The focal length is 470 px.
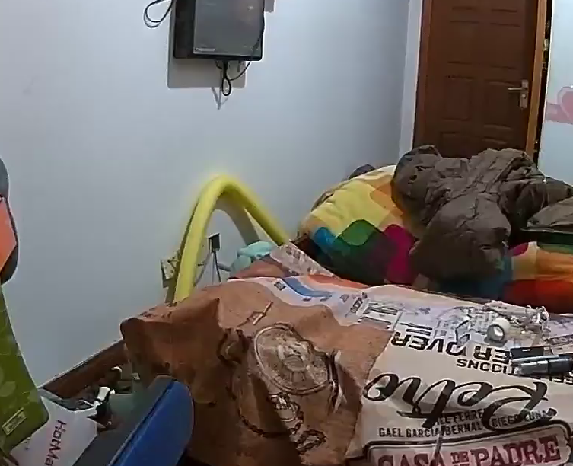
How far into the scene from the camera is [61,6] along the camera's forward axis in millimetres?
1079

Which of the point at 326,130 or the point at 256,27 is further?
the point at 326,130

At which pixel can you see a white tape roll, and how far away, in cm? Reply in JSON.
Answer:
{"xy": [498, 328], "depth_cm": 73.3}

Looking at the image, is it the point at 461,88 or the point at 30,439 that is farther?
the point at 461,88

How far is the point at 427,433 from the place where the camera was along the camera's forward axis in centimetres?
58.9

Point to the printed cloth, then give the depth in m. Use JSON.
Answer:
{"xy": [448, 429], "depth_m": 0.586}

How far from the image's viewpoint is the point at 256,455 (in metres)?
0.639

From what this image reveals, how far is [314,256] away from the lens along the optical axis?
4.262ft

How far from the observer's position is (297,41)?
80.89 inches

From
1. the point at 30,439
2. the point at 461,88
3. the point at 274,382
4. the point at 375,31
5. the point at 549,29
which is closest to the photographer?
the point at 274,382

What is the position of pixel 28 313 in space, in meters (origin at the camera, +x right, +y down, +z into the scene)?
(-0.756, 0.215, 1.186)

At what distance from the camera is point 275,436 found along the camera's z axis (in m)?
0.645

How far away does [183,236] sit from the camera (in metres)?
1.689

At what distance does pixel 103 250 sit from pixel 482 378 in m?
1.172

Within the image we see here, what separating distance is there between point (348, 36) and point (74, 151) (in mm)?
1746

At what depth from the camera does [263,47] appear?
1855 mm

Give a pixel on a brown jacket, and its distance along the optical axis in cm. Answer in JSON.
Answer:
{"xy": [479, 206], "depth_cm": 91.6}

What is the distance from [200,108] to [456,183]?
1.001m

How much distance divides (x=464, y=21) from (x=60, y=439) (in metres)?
3.311

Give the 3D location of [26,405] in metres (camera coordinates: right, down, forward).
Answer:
(-0.485, 0.293, 0.707)
